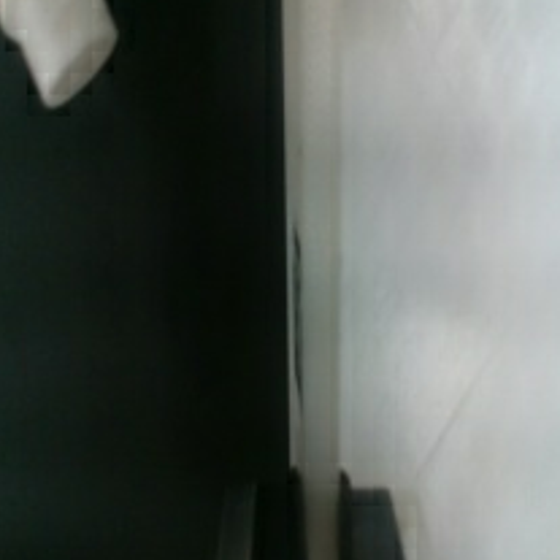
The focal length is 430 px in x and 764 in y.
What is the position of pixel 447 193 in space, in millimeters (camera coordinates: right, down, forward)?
(51, -15, 128)

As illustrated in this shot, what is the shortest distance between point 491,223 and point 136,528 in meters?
0.129

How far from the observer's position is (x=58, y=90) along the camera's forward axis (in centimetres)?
10.8

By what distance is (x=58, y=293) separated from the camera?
0.460ft

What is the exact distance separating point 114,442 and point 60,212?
0.046 meters

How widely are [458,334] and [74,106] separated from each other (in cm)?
12.5

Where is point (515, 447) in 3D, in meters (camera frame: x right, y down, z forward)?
(0.077, 0.031, 0.139)

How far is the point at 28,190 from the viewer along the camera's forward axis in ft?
0.446

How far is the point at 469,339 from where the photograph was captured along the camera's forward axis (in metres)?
0.134

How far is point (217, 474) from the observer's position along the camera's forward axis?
0.482 ft

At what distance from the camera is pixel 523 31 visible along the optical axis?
4.77 inches

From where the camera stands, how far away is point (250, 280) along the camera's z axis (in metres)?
0.140

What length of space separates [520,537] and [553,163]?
0.231 feet

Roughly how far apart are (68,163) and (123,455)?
0.056m

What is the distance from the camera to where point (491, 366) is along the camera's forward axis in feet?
0.443

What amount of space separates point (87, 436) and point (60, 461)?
11 mm

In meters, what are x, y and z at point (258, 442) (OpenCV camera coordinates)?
(-0.007, 0.031, 0.146)

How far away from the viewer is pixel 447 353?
0.135 m
